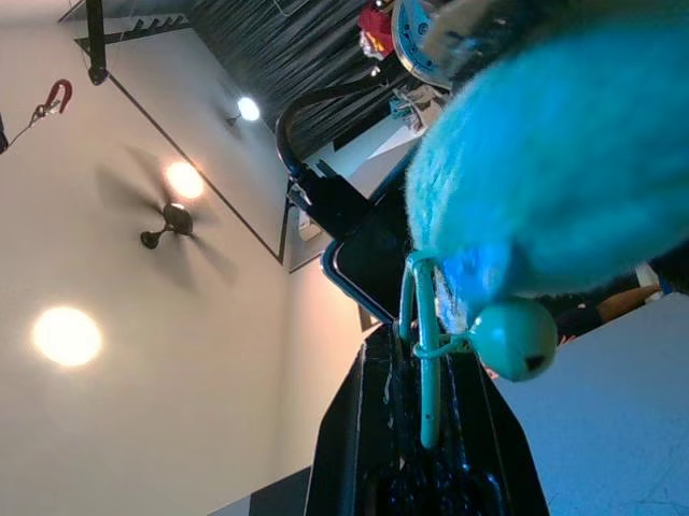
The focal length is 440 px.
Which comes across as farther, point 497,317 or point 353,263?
point 353,263

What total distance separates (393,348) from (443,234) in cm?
2.4

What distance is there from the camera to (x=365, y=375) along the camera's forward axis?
81mm

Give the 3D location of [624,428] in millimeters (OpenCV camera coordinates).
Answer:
(208, 131, 332)

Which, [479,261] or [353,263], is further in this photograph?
[353,263]

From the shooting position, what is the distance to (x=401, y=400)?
7.6 cm

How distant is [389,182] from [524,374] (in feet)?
0.41

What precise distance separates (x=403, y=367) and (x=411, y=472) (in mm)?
18

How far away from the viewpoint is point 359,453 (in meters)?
0.07

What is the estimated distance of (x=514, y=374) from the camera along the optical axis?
76 millimetres

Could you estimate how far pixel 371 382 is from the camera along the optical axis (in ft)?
0.26

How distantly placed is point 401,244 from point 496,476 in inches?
4.48

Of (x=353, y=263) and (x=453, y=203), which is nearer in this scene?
(x=453, y=203)

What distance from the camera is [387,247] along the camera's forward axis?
0.569 feet

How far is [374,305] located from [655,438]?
27.7 centimetres

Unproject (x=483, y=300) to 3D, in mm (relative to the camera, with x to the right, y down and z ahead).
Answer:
(23, 8, 77)

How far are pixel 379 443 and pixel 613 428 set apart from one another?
346 millimetres

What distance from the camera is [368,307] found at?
0.17 meters

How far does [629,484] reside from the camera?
11.95 inches

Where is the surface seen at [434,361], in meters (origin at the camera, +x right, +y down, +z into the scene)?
(0.014, 0.018, 0.073)

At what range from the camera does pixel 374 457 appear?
0.228 feet
